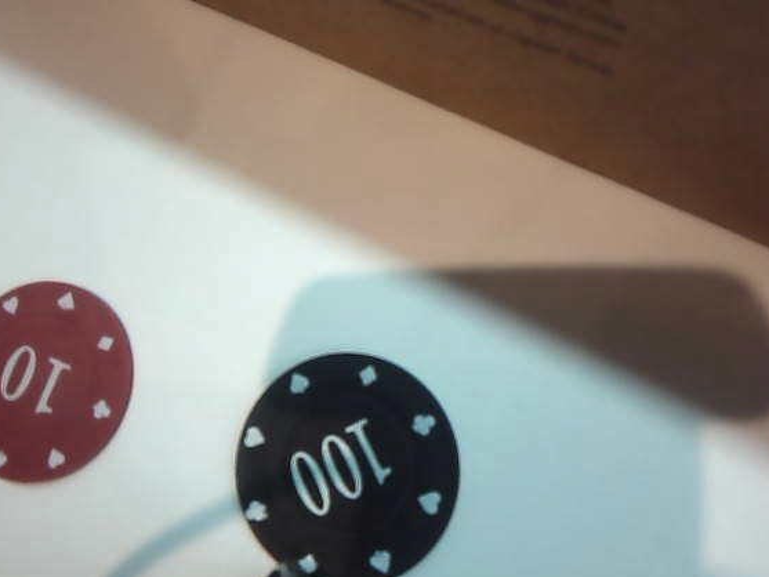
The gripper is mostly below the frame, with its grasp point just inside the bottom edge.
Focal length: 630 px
Distance from the end of the fingers to the red chip near <40, 380>, please. (Unit: cm)

Around 6 centimeters.

What depth would a depth sensor at the camera report for the black chip near <348, 470>? (Unit: cm)

Around 11 centimeters.

how far left-right is the black chip near <348, 470> relative to the hand
(Unit: cm)

Right by 1 centimeter.

